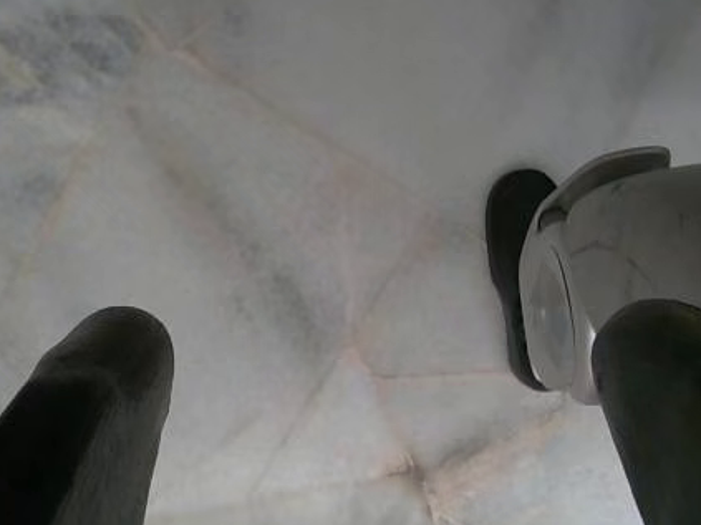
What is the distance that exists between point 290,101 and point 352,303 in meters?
0.179

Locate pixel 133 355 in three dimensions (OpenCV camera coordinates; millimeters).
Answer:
(-29, 12, 88)

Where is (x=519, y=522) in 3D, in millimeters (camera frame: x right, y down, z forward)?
(152, 234, 597)

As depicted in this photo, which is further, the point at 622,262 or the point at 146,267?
the point at 146,267

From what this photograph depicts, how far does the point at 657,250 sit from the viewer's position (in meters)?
0.177

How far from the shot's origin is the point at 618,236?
0.204 metres

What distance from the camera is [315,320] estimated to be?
0.594 m

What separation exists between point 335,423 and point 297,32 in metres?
0.337

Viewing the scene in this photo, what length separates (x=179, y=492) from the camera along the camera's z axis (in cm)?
61.8

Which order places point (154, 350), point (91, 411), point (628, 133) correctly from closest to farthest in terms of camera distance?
point (91, 411) < point (154, 350) < point (628, 133)

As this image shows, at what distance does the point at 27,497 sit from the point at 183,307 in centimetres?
55.4

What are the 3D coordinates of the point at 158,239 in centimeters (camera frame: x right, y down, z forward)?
(-16.9, -2.0, 59.5)

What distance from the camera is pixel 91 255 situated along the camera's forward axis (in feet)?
1.971

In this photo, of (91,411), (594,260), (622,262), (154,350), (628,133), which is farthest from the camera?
(628,133)

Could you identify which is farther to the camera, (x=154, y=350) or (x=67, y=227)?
(x=67, y=227)

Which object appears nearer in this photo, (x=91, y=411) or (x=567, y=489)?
(x=91, y=411)

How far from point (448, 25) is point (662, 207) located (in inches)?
16.38

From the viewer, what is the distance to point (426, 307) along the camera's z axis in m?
0.586

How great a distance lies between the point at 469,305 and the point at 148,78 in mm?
335

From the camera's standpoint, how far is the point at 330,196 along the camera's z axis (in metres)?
0.581

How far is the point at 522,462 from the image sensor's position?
1.943ft

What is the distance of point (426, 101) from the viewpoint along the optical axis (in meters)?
0.568
